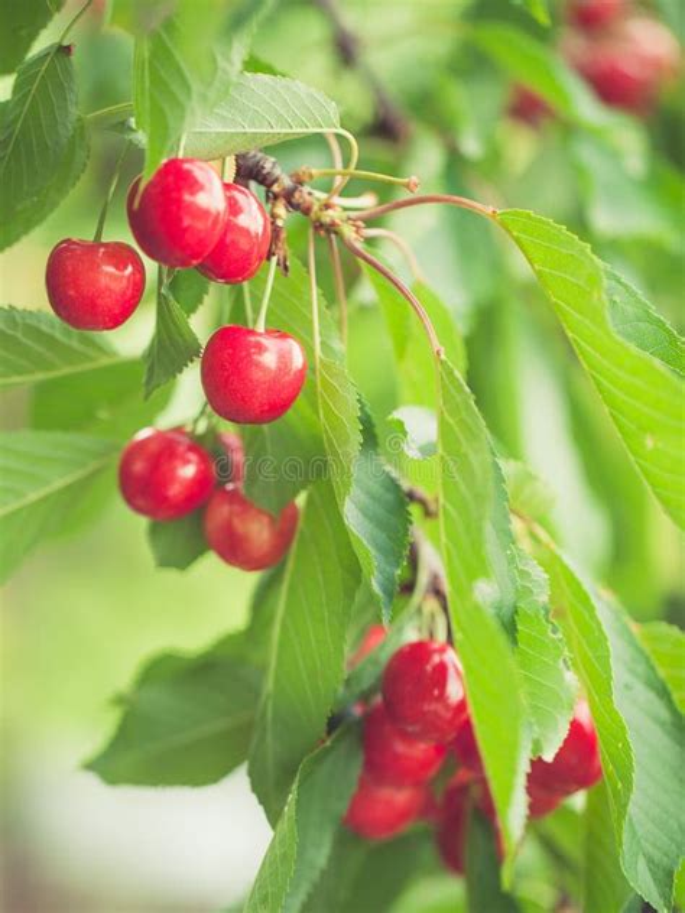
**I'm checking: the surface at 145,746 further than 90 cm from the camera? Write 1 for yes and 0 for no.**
0

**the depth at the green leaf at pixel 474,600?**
Around 36.5 cm.

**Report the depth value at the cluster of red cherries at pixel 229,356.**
Around 41.0 cm.

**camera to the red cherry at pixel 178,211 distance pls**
Around 37.6 cm.

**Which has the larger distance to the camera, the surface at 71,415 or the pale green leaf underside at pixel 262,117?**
The surface at 71,415.

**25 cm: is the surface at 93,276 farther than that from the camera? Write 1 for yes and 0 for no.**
1

